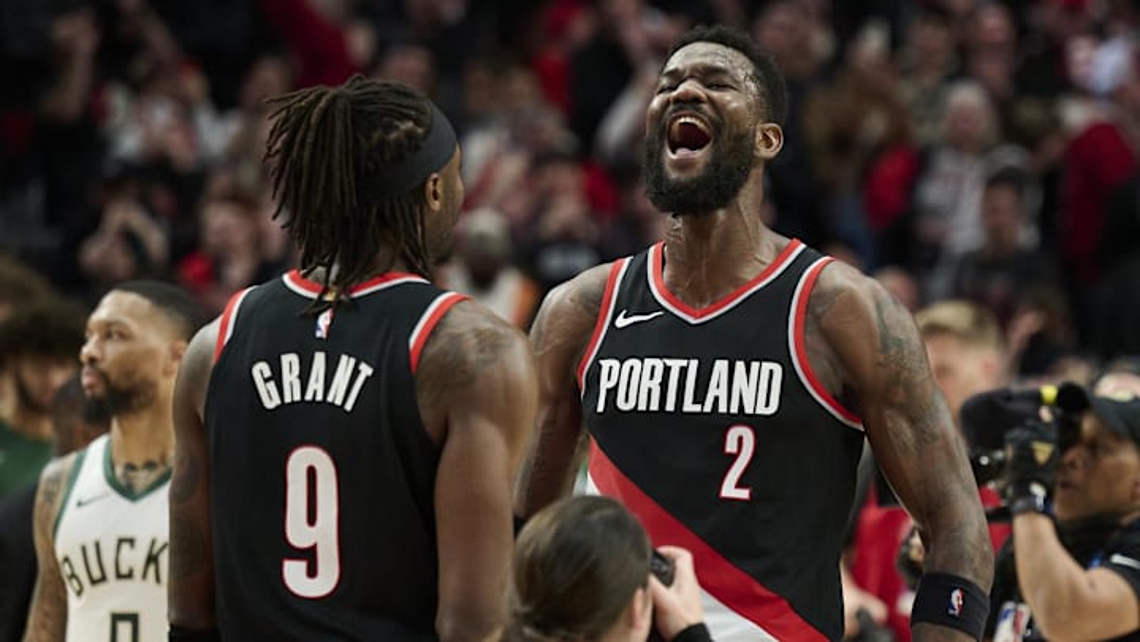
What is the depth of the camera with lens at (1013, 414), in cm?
1163.3
